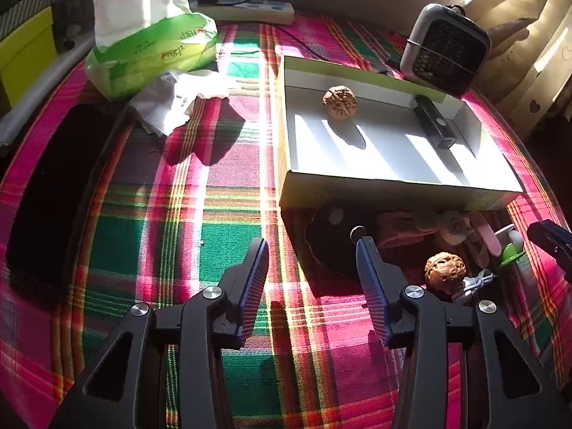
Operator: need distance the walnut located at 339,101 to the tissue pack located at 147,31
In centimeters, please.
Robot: about 20.8 centimeters
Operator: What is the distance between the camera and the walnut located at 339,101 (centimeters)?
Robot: about 21.2 centimeters
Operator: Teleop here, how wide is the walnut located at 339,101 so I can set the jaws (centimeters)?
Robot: about 2.8 centimeters
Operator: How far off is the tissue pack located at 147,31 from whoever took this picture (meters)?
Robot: about 0.182 meters
